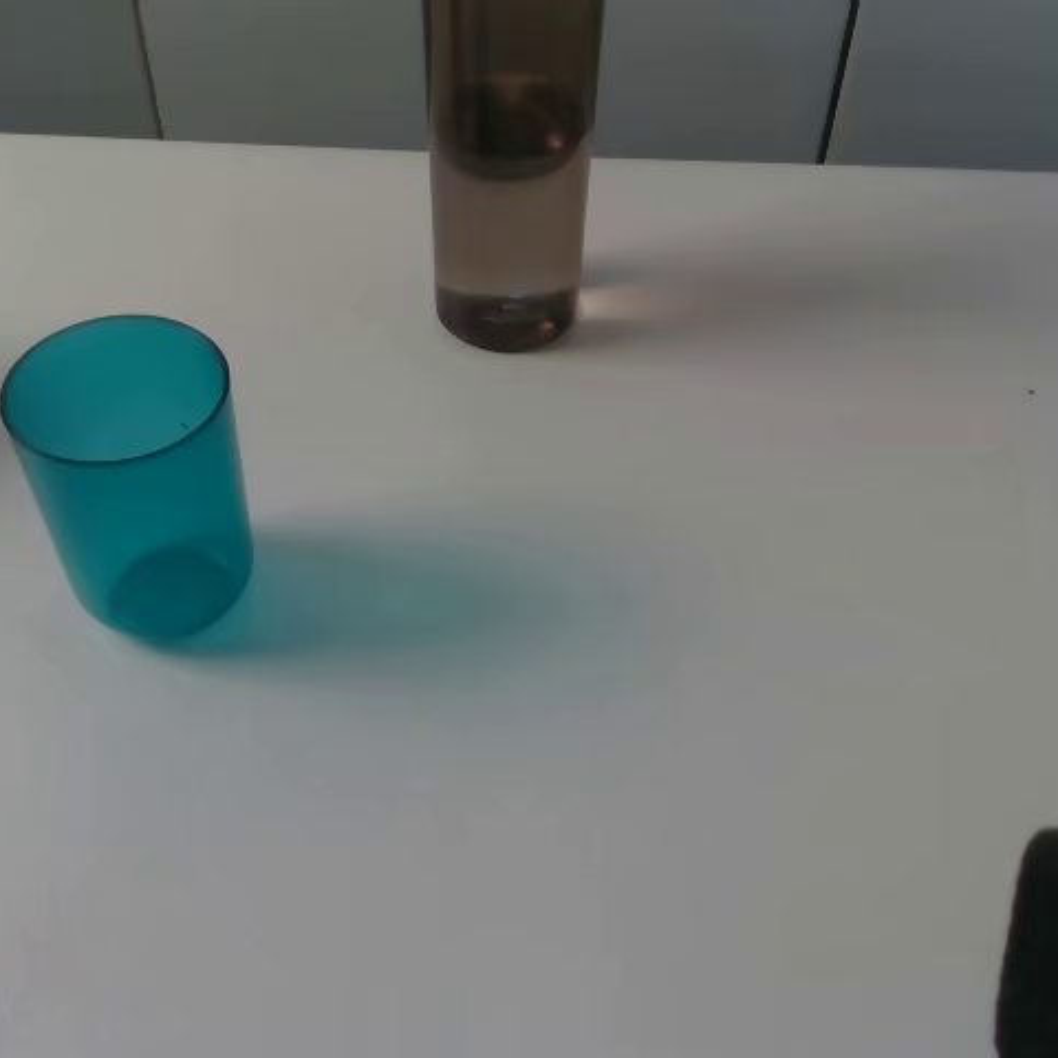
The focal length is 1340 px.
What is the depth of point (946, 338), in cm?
58.4
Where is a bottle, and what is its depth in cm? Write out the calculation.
Location: (508, 173)
Opposite edges: (430, 176), (587, 176)
Span in the image = 587 - 430 = 157 px
True span ≈ 6.1 cm
Distance = focal length · true span / span in the image = 1340 · 6.1 / 157 = 52.1 cm
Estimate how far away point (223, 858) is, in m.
0.410
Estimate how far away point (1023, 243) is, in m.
0.630
